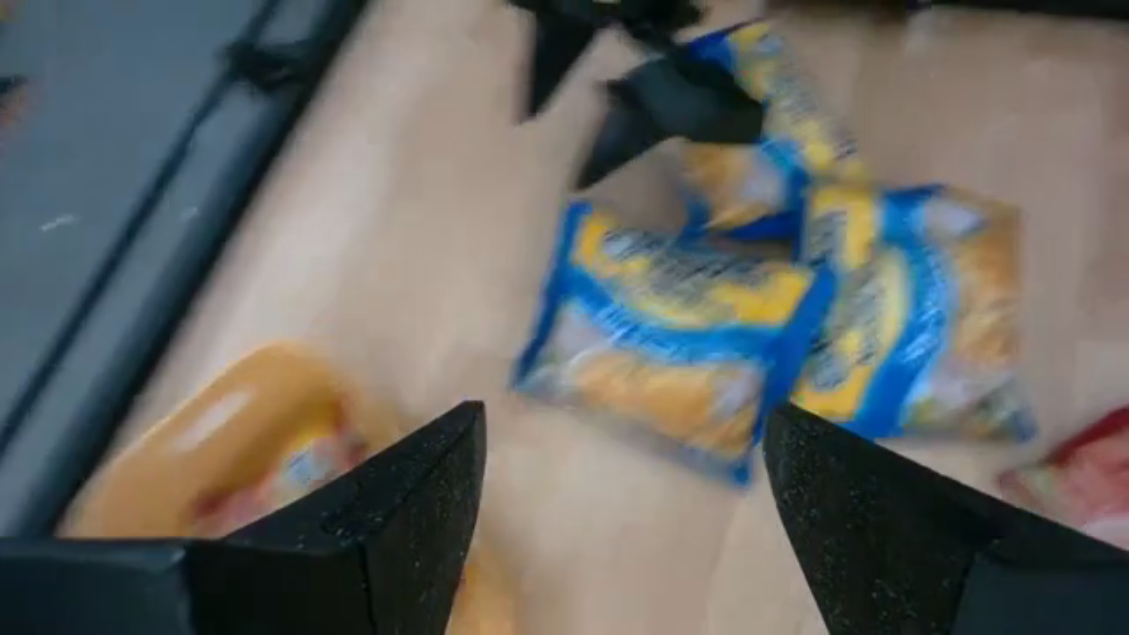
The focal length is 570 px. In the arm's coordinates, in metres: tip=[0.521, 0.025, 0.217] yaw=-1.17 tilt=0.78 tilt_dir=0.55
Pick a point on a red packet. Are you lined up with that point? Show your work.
Red packet: pixel (1071, 485)
Where the gripper would land if lowered vertically: (653, 523)
Gap right in the picture ≈ 0.187 m
Gap up in the picture ≈ 0.009 m
Picture right, in the arm's axes = (cos(yaw), sin(yaw)) = (cos(-1.17), sin(-1.17)) = (0.390, -0.921)
Picture up, in the arm's axes = (-sin(yaw), cos(yaw)) = (0.921, 0.390)
Move = gap right * picture right + gap up * picture up = 0.187 * (0.390, -0.921) + 0.009 * (0.921, 0.390) = (0.081, -0.169) m
Goal = tip + move = (0.521, 0.025) + (0.081, -0.169) = (0.602, -0.144) m
Length of the move = sqrt(0.081^2 + (-0.169)^2) = 0.187 m
Lined up (within 0.02 m)? 0.187 >= 0.02, so no
